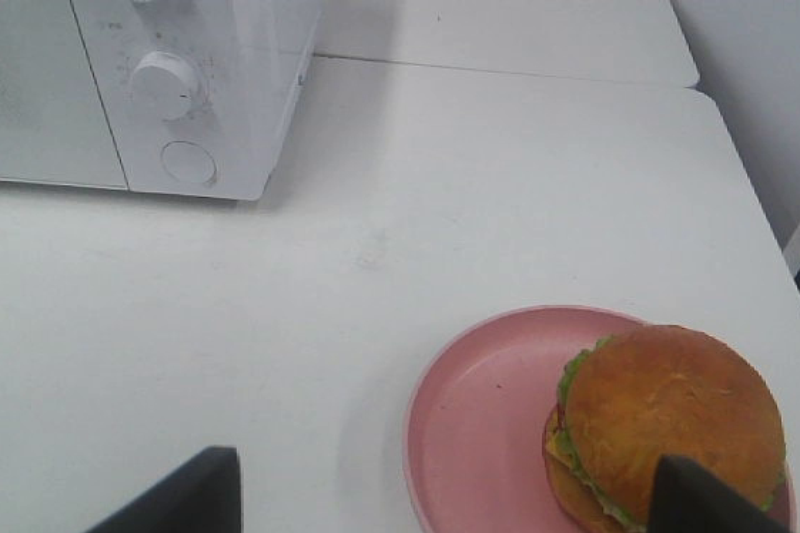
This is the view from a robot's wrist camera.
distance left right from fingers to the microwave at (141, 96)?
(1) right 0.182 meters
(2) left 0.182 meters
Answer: 2
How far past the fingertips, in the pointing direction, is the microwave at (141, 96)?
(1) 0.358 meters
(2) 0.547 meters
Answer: 1
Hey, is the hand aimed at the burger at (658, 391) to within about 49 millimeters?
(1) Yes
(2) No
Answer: 2
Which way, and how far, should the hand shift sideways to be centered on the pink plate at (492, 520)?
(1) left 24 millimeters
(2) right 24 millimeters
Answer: 2
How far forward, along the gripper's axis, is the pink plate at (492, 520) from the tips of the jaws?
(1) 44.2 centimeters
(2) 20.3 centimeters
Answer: 2
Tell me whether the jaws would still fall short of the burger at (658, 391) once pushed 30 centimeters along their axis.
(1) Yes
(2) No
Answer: 2
